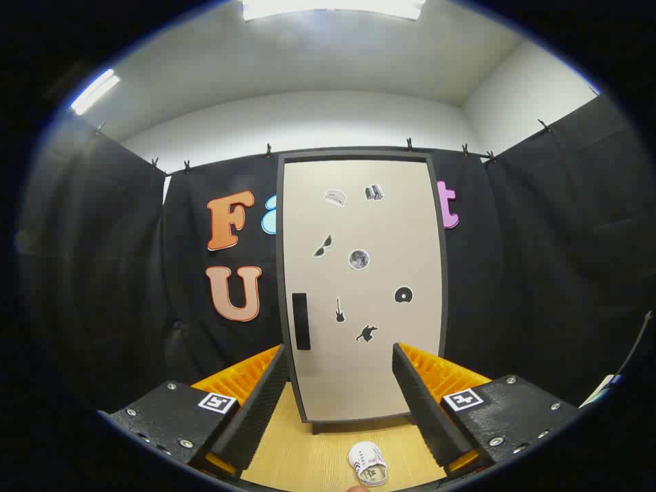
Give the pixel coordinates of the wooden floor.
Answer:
(309, 451)

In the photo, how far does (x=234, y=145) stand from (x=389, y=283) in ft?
5.12

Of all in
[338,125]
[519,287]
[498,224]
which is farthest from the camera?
[338,125]

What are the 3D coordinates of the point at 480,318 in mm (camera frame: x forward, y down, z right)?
(896, 423, 775)

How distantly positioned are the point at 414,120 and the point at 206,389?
2079 mm

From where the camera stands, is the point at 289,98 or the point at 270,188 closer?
the point at 270,188

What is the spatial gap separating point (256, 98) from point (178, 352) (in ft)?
7.31

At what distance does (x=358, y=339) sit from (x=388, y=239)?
10.10 inches

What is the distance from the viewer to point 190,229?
1.03 m

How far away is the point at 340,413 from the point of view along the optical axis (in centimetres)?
41.4

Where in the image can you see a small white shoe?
(367, 463)

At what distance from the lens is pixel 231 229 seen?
3.331 ft

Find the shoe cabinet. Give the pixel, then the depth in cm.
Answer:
(363, 225), 46.8 cm

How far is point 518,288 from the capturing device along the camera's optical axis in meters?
0.82

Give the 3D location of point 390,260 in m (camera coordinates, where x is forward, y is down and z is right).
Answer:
(0.457, 0.035, 0.131)

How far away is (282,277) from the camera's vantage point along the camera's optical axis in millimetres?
452

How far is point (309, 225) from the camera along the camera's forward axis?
46.9 cm

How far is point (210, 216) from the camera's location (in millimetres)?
1034

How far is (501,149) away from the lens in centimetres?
124.7

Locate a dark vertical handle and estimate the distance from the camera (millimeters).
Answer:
[301, 321], 427 millimeters

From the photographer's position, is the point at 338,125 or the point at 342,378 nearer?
the point at 342,378
